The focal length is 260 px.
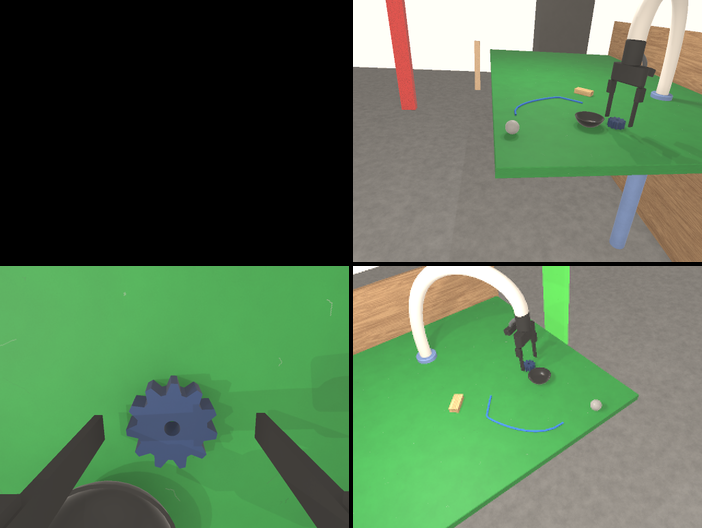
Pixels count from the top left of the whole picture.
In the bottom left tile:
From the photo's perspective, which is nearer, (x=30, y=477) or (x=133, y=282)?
(x=133, y=282)

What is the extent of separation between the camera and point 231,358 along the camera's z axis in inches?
6.47

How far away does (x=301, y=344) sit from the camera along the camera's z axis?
0.533 ft

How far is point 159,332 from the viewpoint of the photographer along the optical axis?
159 millimetres

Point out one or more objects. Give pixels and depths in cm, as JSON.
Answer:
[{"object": "gear", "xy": [172, 434], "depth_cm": 15.6}]

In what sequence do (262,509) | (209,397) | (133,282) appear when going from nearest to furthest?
(133,282)
(209,397)
(262,509)

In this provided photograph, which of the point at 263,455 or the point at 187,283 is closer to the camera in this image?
the point at 187,283

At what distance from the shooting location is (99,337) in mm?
159

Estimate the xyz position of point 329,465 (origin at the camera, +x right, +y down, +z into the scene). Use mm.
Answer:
(113, 50, 188)

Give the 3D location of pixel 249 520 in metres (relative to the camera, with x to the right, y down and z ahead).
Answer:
(0.058, 0.096, 0.200)

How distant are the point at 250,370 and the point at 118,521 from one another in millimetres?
145

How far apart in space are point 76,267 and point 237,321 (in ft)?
0.33

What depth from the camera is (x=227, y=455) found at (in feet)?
0.60

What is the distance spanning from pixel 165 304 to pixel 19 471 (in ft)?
0.50

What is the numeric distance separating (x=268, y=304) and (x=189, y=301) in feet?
0.16

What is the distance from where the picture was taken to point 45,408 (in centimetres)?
17.1

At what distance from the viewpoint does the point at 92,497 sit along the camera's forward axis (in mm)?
187

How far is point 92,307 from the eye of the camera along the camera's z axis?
154mm
